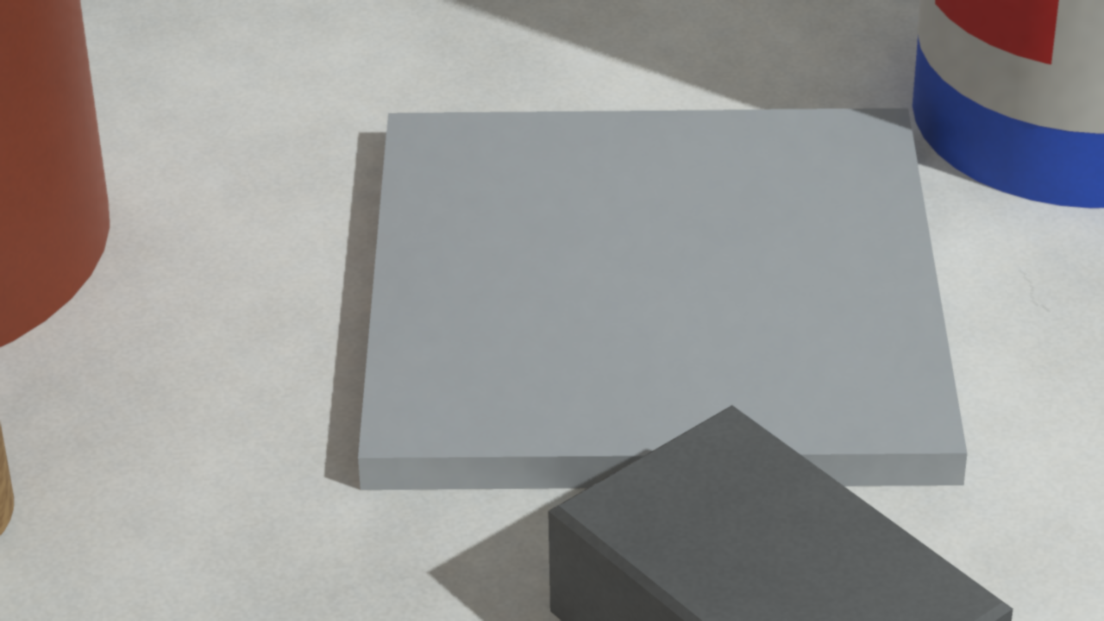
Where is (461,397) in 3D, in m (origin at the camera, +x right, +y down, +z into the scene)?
(-0.013, 0.013, 0.409)

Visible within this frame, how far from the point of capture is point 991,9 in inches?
17.32

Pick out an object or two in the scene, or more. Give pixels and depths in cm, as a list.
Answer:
- tile (653,296): 42.8 cm

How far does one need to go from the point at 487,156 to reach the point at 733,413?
91mm

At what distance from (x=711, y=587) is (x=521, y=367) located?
0.069 m

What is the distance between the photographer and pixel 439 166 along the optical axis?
0.455m

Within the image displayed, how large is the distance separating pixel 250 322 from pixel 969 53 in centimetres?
12.3

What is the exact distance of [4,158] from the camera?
413 millimetres

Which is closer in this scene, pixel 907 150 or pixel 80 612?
pixel 80 612

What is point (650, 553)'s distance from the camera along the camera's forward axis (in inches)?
14.24

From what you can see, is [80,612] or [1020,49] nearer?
[80,612]

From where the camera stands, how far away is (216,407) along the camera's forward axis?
418 millimetres

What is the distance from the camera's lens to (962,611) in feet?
1.157

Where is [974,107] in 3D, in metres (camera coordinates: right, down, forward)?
(0.069, -0.033, 0.453)

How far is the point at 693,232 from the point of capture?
440 millimetres

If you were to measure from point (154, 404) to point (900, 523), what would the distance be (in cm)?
11.3

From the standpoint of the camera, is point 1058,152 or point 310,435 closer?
point 310,435

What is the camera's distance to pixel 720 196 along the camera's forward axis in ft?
1.469
